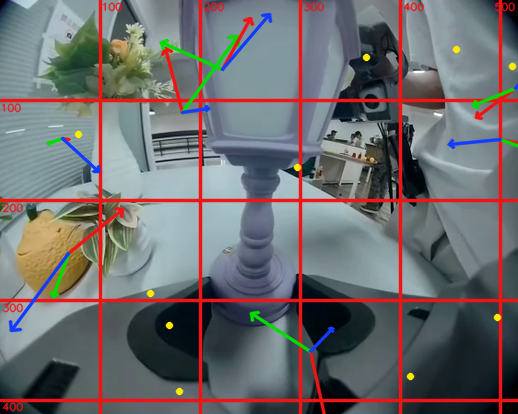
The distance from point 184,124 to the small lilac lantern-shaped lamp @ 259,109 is 350.8 centimetres.
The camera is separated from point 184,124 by 256.5 centimetres.
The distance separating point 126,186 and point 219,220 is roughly 19.7 centimetres.
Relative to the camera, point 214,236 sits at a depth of 16.8 centimetres.
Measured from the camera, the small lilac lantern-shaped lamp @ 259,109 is 3.6 centimetres away.
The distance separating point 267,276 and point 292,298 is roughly 2.9 centimetres.
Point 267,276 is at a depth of 9.7 centimetres.
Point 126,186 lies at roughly 19.6 centimetres from the camera.
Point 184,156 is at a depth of 215.4 centimetres.
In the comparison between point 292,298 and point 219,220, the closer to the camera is point 292,298.
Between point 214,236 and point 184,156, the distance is 250.4 centimetres.
